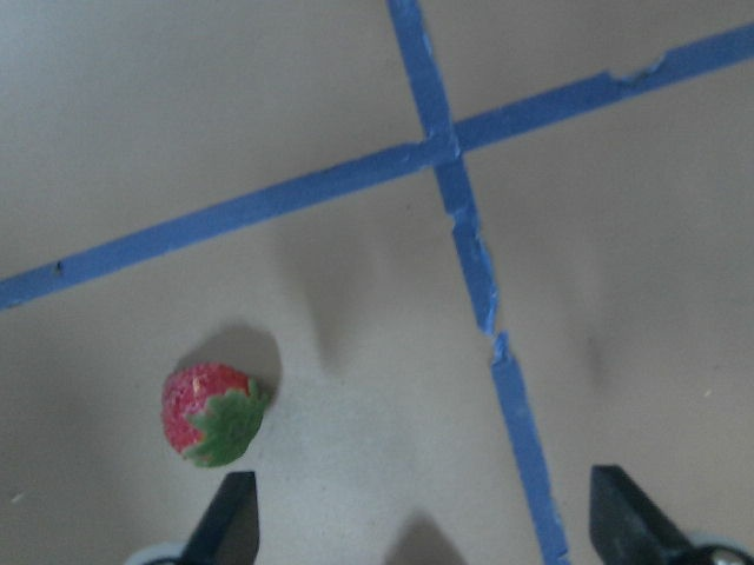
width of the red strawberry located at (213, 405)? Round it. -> 0.03 m.
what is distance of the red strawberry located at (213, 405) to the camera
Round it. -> 0.16 m.
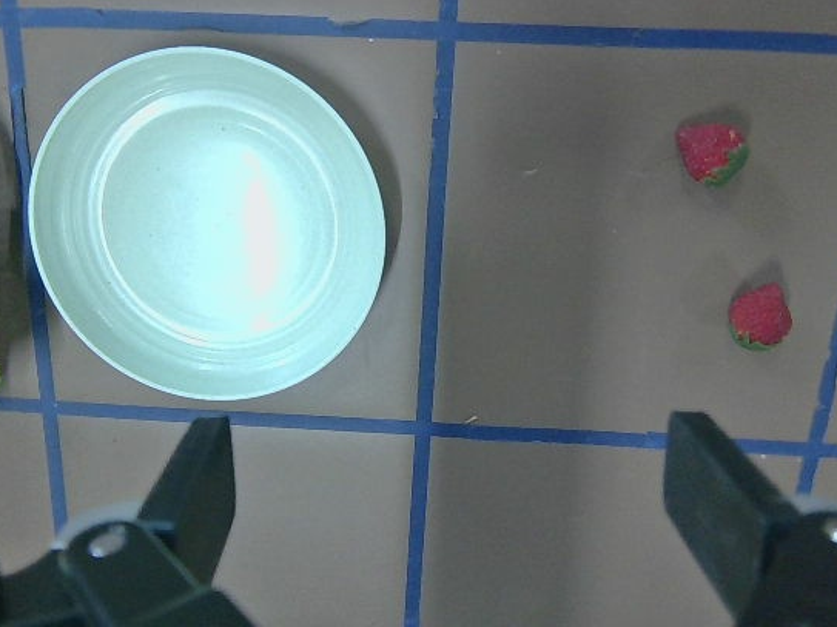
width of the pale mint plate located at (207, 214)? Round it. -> 0.19 m.
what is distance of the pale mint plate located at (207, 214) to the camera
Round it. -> 0.41 m.
